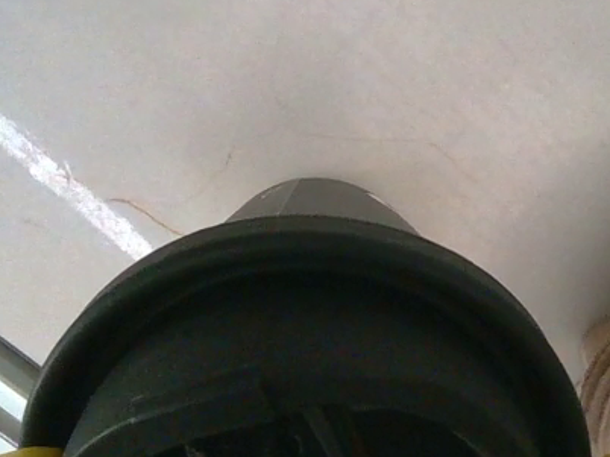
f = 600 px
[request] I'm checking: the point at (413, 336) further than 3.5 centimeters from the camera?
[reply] Yes
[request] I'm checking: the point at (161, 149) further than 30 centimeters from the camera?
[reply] No
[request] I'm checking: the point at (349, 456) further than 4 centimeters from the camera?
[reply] Yes
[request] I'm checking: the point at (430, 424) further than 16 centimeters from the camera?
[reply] No
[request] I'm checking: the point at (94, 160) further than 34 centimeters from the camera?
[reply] No
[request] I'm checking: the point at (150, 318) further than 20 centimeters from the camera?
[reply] No
